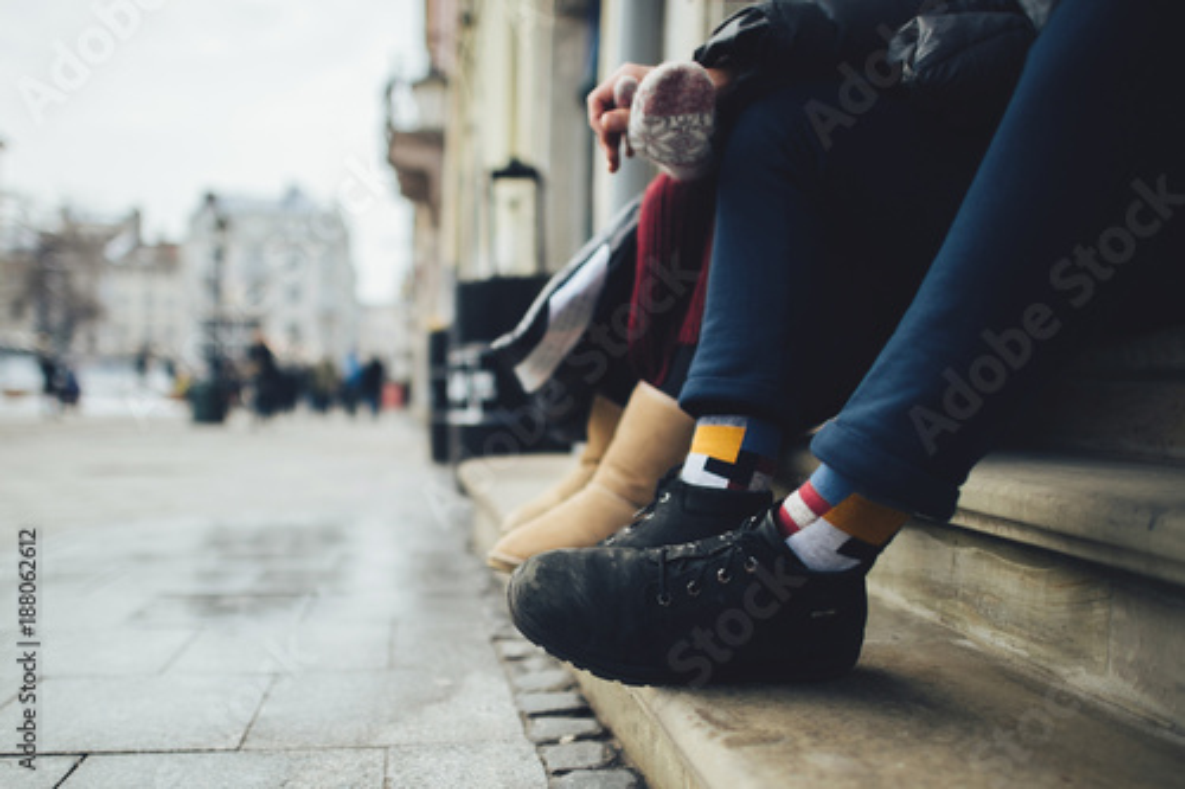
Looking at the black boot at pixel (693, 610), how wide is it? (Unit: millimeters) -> The black boot at pixel (693, 610): about 110 mm.
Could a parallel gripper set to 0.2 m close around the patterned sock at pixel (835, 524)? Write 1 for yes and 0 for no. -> 1
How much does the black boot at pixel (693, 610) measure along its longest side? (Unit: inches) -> Roughly 11.0 in.
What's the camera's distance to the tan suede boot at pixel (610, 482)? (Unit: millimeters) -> I'd say 1140 mm.
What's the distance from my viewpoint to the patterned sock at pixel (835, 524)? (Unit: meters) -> It's about 0.769 m away.
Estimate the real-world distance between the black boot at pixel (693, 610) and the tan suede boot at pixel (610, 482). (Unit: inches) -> Straight line: 13.3 in.
